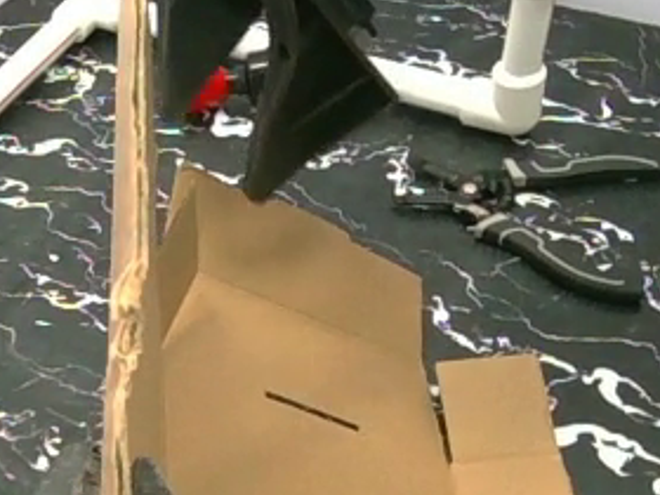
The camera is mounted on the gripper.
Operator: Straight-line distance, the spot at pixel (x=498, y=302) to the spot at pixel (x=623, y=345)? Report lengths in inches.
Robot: 2.9
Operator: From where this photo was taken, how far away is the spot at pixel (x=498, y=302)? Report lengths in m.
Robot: 0.642
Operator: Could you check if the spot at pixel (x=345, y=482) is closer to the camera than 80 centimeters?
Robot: Yep
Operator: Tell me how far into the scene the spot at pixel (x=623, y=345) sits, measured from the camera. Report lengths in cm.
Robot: 61.8
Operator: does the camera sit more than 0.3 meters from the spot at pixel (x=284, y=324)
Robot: Yep
